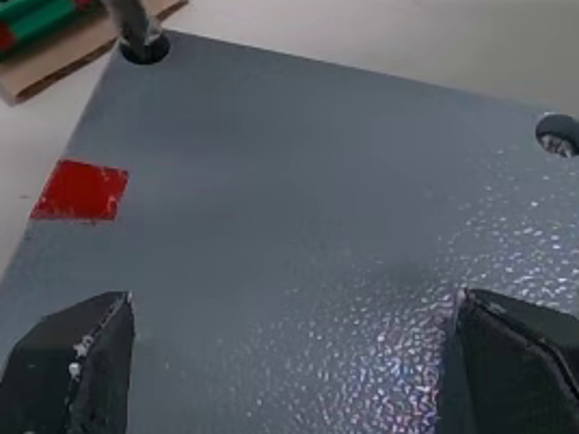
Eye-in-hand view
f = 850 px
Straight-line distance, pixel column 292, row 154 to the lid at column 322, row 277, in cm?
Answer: 1.9cm
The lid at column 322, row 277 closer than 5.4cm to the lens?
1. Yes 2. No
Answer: 2
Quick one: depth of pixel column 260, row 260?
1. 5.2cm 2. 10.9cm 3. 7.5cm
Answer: 2
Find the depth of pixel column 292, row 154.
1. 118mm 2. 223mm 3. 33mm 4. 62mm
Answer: 1
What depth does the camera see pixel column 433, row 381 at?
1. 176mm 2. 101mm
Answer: 2
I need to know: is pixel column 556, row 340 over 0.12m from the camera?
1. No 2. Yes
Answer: 1
